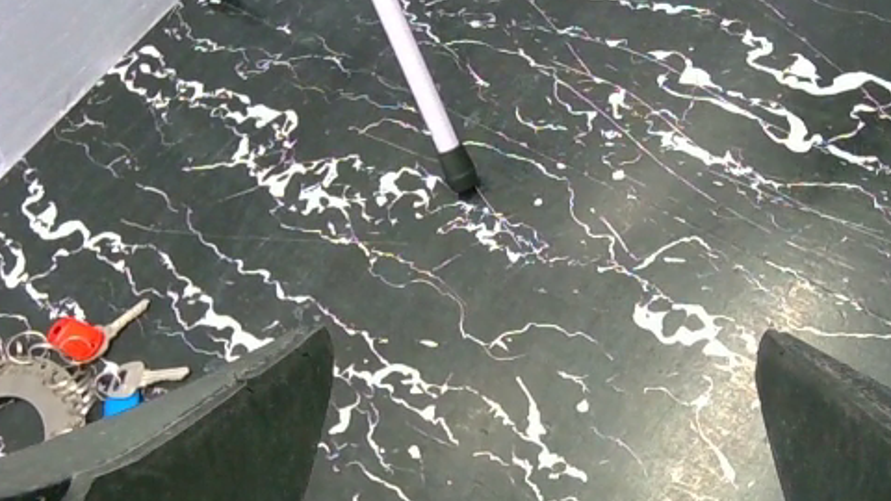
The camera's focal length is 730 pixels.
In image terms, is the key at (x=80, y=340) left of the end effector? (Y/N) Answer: Y.
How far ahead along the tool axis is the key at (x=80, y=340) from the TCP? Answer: 17.2 centimeters.
